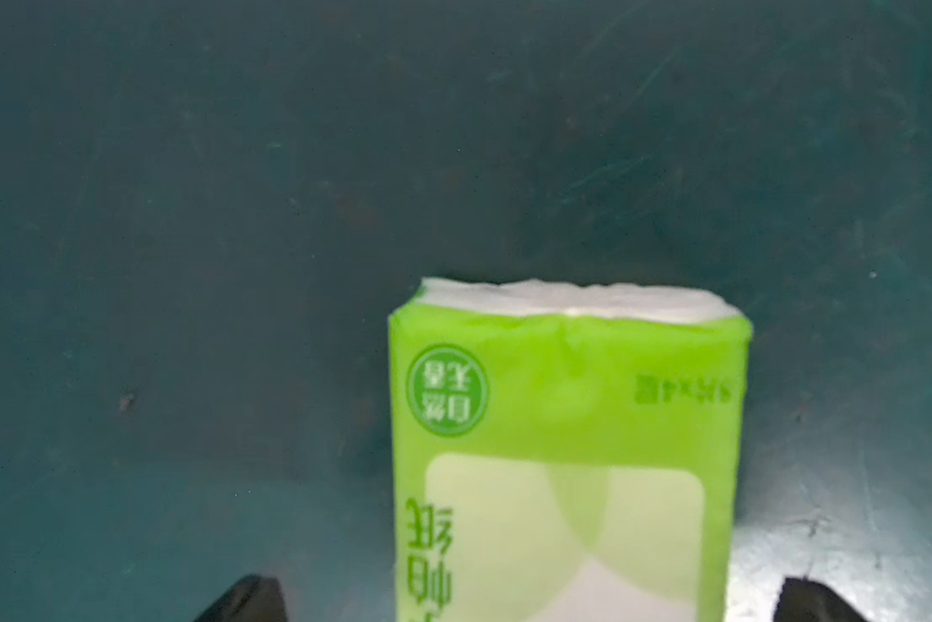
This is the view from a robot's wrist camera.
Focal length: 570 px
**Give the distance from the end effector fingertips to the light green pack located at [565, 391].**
43 millimeters.

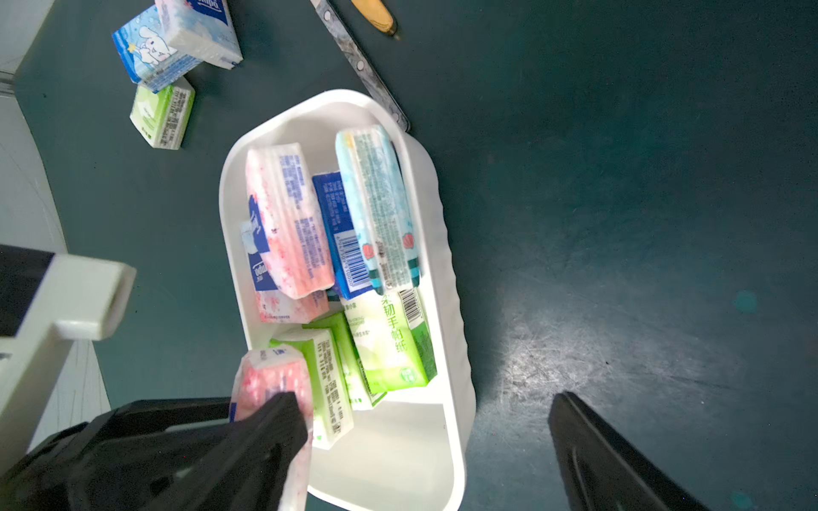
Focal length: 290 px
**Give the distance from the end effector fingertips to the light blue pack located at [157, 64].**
370 millimeters.

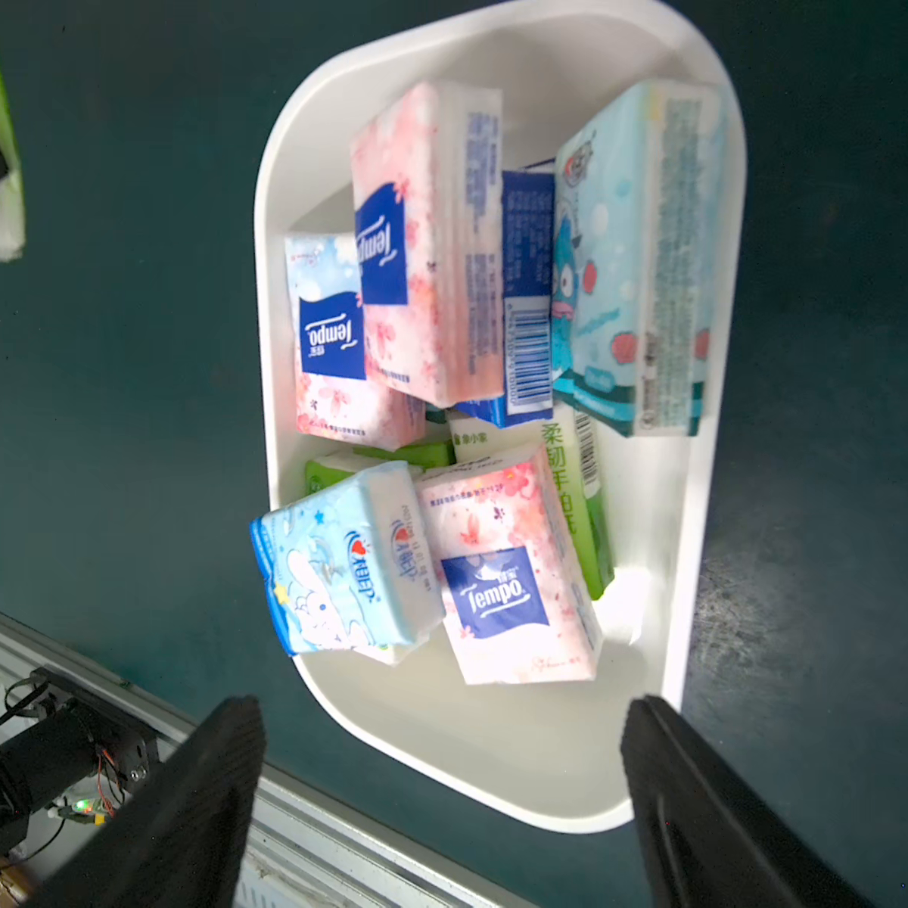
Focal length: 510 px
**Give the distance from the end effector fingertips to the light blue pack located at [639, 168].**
120 millimeters.

